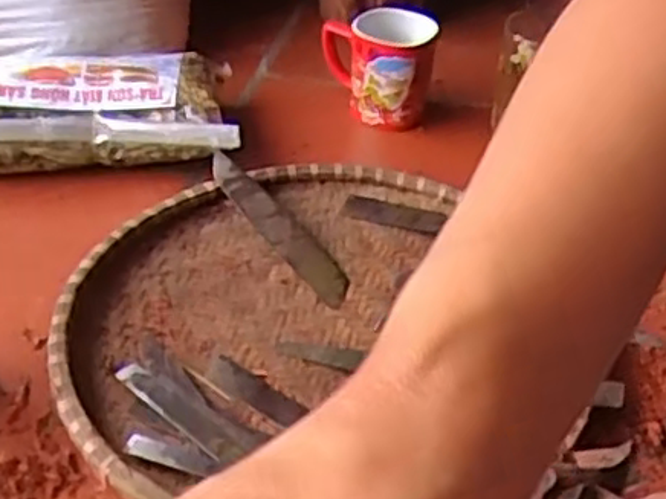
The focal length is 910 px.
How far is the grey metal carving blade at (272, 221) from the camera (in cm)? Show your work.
Endpoints: (212, 155), (344, 298)
Real size ≈ 14.4 cm
Apparent size = √((344 - 212)² + (298 - 155)²) = 195 px
Depth = focal length · real size / apparent size = 910 · 14.4 / 195 = 67.2 cm
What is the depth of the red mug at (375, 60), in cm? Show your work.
Endpoints: (386, 5), (386, 129)
Real size ≈ 11.4 cm
Apparent size = 129 - 5 = 124 px
Depth = focal length · real size / apparent size = 910 · 11.4 / 124 = 83.7 cm
